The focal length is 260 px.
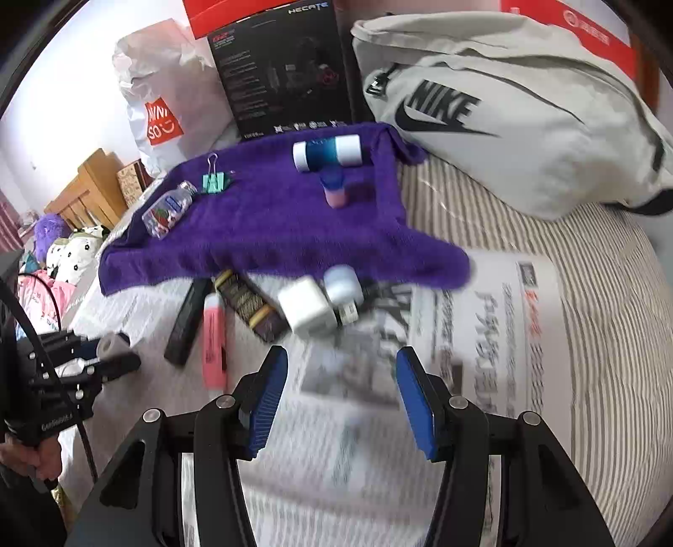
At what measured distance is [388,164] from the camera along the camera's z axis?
0.210m

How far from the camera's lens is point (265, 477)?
108mm

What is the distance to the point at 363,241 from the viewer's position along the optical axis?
0.515ft

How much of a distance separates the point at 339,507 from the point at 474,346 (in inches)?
4.67

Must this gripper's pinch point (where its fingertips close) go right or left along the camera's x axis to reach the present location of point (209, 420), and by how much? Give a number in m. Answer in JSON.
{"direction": "left", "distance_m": 0.041}

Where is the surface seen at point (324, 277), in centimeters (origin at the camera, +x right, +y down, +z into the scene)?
(-1.1, -0.6, 16.8)

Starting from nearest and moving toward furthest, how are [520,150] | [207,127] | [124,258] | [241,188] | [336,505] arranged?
[336,505] < [520,150] < [124,258] < [241,188] < [207,127]

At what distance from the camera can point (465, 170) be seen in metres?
0.235

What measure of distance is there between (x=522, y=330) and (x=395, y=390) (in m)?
0.091

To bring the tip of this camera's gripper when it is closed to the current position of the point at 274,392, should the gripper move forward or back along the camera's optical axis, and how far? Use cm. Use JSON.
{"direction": "back", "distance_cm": 3.9}

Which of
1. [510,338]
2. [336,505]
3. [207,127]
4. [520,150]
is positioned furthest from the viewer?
[207,127]

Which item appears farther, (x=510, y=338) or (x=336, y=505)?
(x=510, y=338)

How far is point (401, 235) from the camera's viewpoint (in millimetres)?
151

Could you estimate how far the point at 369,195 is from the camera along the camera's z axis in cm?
23.3

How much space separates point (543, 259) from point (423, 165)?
17.3 cm

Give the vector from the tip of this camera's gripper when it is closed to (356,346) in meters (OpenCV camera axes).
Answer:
(0.008, 0.000, 0.027)

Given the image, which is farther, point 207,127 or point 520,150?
point 207,127

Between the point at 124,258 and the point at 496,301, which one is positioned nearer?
the point at 496,301

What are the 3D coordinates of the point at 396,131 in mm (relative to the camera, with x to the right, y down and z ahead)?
(61, -174, 249)

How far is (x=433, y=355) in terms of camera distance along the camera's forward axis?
0.470ft

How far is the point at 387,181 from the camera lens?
19.5cm

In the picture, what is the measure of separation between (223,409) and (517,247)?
0.749ft

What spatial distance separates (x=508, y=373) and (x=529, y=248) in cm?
11.6

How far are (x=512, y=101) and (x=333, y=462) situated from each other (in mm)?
290

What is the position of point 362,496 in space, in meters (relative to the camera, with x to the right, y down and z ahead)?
(0.011, 0.106, 0.098)

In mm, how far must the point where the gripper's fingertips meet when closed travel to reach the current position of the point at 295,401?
43

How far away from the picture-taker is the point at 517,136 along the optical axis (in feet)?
0.498
